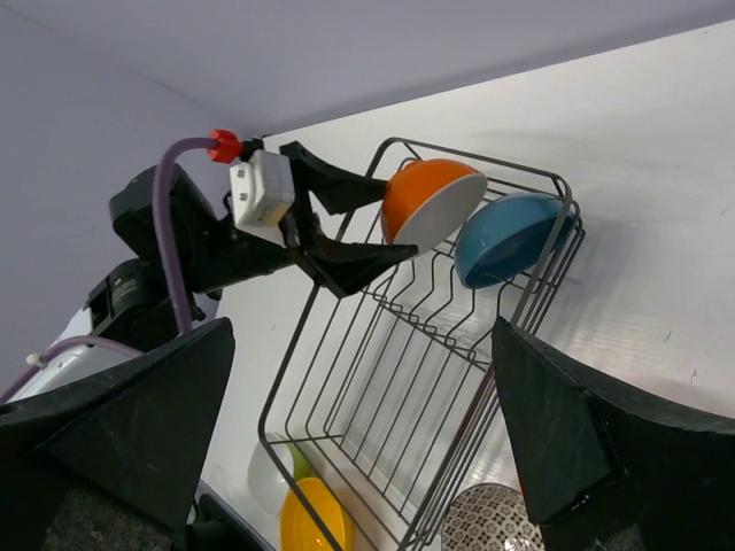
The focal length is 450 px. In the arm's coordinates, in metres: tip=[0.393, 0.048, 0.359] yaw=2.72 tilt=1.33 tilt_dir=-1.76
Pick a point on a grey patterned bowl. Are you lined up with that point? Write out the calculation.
Grey patterned bowl: at (486, 519)
Spot straight below the gripper: (646, 398)
Gap right in the image ≈ -0.143 m
Gap up in the image ≈ -0.101 m
Image right, in the arm's axes = (cos(yaw), sin(yaw)) = (cos(2.72), sin(2.72)) = (-0.912, 0.409)
Image up, in the arm's axes = (-sin(yaw), cos(yaw)) = (-0.409, -0.912)
Move = gap right × image right + gap up × image up = -0.143 × (-0.912, 0.409) + (-0.101) × (-0.409, -0.912) = (0.172, 0.034) m
New position = tip + move = (0.393, 0.048) + (0.172, 0.034) = (0.565, 0.082) m
Length of the move = √(0.172² + 0.034²) = 0.175 m
Lined up (within 0.02 m)? 0.175 ≥ 0.02, so no
